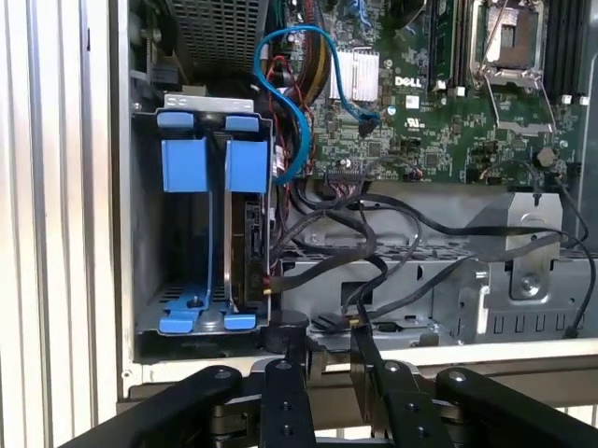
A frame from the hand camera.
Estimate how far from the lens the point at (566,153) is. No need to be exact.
approx. 38 cm
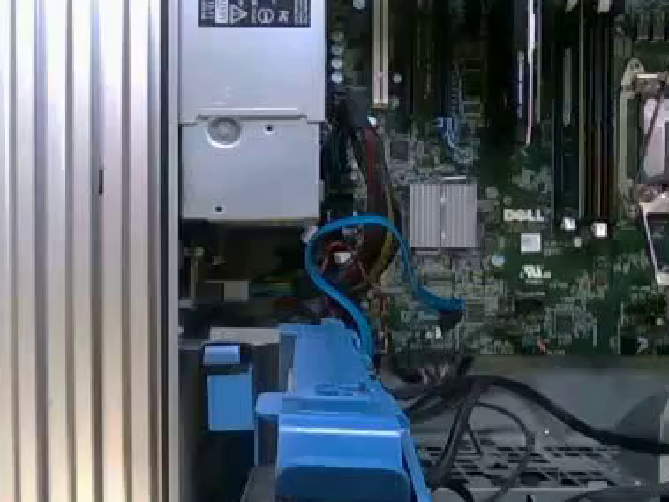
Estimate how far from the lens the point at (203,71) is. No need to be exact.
approx. 31 cm
